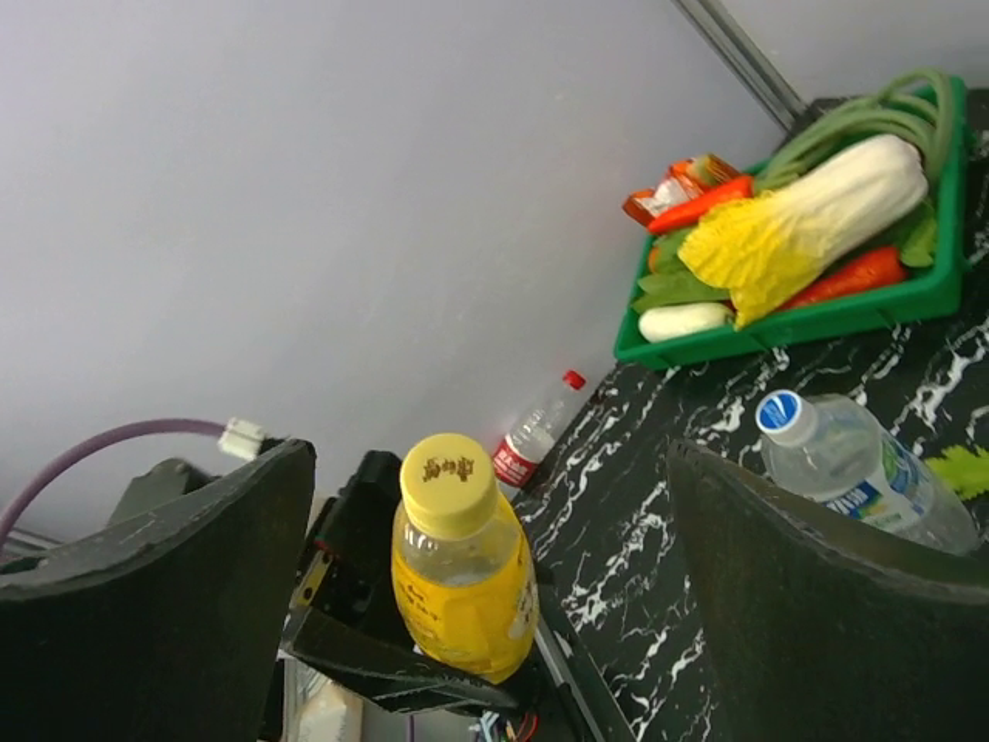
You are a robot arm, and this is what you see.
Would the claim 'the bottle near (829, 452) sits to the left of the yellow cap near (448, 472) from the camera's view' be accurate?
a) yes
b) no
b)
If the bottle near (829, 452) were moved slightly leftward in the frame, would it get farther from the yellow cap near (448, 472) in the image?
a) yes
b) no
b)
If a grayscale depth render shows close things white and distant things black, which would be blacker, the yellow cap near (448, 472) or the bottle near (829, 452)?
a) the bottle
b) the yellow cap
a)
